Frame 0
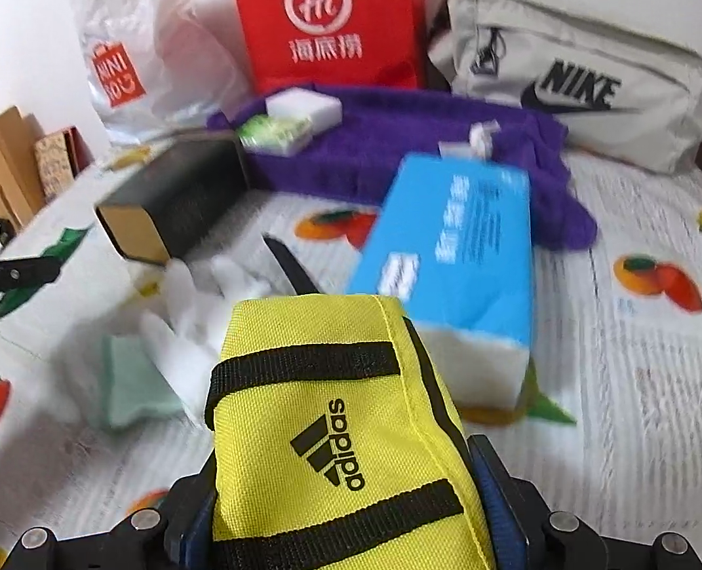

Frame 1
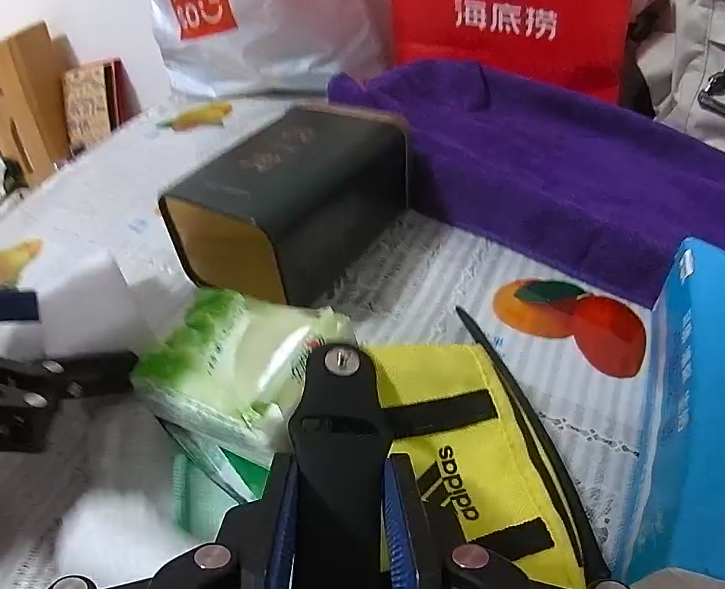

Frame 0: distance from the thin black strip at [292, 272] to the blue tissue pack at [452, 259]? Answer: 5.1in
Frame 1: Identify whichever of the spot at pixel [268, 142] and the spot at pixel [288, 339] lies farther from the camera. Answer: the spot at pixel [268, 142]
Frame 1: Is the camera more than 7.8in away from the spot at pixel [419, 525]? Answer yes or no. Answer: no
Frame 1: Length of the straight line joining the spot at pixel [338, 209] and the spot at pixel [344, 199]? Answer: 0.2in
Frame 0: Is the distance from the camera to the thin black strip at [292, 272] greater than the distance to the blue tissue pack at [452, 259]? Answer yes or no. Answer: yes
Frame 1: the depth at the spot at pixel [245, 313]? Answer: 6.5in
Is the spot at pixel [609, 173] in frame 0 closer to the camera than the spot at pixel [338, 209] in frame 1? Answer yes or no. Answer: no
